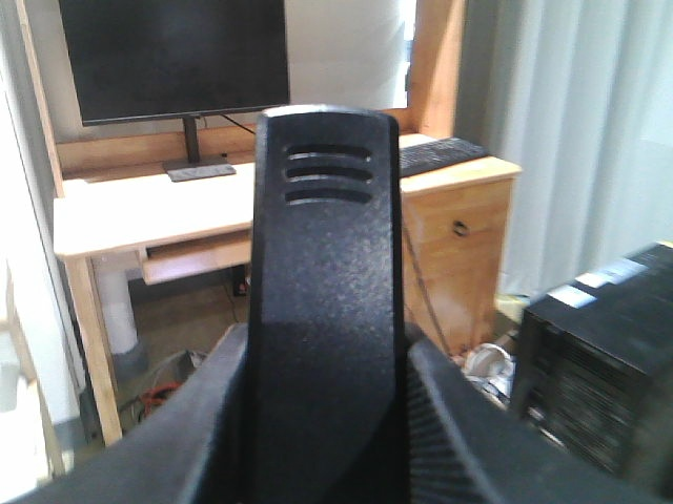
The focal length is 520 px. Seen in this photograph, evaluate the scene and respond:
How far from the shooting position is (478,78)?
202.1 centimetres

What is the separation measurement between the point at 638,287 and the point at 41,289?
1.331 meters

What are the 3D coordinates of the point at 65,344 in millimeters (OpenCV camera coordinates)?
(-647, 292, 1314)

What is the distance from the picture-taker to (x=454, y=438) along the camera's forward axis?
7.7 centimetres

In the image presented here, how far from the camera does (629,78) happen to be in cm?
147.8

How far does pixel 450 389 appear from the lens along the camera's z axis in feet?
0.290

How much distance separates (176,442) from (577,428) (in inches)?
43.78

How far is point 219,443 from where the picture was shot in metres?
0.082

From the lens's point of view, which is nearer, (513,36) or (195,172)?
(195,172)

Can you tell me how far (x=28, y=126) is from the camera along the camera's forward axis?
1201mm

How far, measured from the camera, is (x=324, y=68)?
2.128 m

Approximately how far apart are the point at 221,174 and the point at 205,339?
2.514ft

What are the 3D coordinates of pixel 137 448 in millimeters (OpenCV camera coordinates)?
(-25, 30, 70)

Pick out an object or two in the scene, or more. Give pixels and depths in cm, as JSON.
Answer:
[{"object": "monitor", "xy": [174, 58], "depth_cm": 125.8}]

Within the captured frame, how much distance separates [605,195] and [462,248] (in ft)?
1.789

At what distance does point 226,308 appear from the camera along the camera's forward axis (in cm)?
206.4

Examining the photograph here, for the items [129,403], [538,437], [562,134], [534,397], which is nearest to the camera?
[538,437]

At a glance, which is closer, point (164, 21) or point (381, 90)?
point (164, 21)
